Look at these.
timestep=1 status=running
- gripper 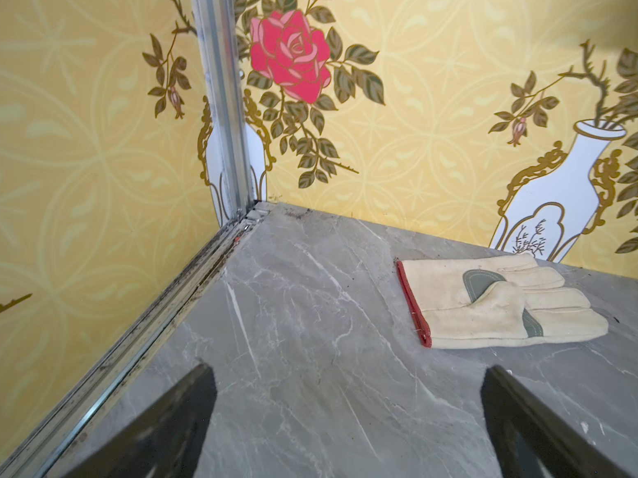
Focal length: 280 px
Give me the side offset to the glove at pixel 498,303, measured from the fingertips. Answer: Around 197 mm to the right.
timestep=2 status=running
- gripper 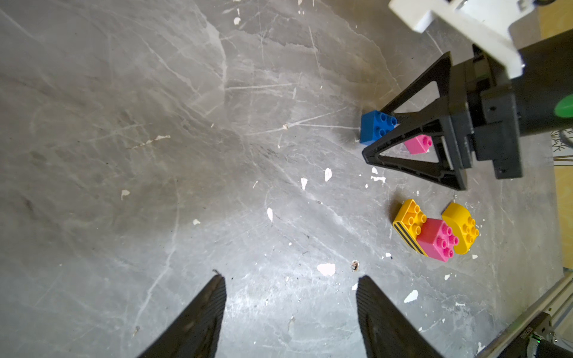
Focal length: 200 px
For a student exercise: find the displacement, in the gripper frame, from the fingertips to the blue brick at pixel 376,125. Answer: Move 91 mm to the right, 36 mm up and 143 mm forward.
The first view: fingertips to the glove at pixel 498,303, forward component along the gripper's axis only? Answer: The glove at pixel 498,303: 209 mm.
